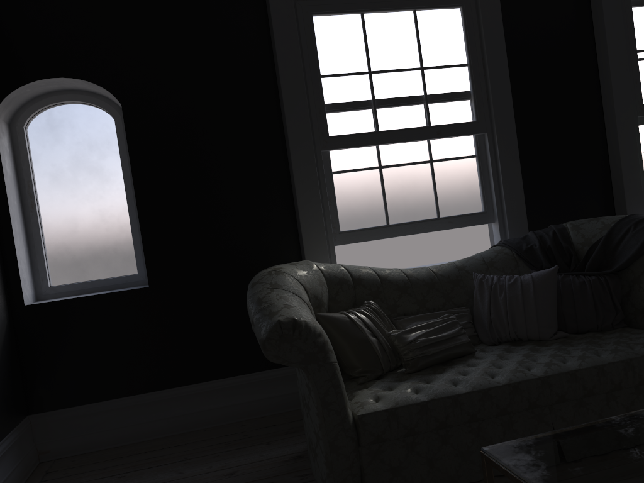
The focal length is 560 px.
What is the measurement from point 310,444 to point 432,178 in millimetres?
2388

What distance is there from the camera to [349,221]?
429cm

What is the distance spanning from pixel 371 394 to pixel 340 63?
2.55 metres

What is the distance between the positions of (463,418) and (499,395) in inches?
8.5

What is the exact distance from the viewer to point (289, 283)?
3088mm

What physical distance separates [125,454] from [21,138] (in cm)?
239

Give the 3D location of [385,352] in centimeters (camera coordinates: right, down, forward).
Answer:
(36, 57, 319)

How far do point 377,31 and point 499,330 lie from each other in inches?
95.1

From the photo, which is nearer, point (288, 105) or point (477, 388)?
point (477, 388)

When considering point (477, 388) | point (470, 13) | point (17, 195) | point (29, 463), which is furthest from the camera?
point (470, 13)

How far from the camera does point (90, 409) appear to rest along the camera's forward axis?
3.91 m

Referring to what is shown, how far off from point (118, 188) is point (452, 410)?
2.98 metres

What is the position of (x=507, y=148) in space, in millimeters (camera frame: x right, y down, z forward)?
(1481, -828, 4445)

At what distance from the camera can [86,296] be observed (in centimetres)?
392

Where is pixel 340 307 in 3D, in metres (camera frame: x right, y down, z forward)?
(0.12, 0.34, 3.51)

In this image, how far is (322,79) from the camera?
4.17 meters

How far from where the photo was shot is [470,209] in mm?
4501

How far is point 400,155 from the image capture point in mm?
4369

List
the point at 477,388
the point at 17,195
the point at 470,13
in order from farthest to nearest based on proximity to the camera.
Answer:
the point at 470,13 > the point at 17,195 > the point at 477,388

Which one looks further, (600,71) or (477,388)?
(600,71)

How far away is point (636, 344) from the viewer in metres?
3.09

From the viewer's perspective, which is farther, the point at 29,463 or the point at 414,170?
the point at 414,170

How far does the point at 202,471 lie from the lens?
3.29 m
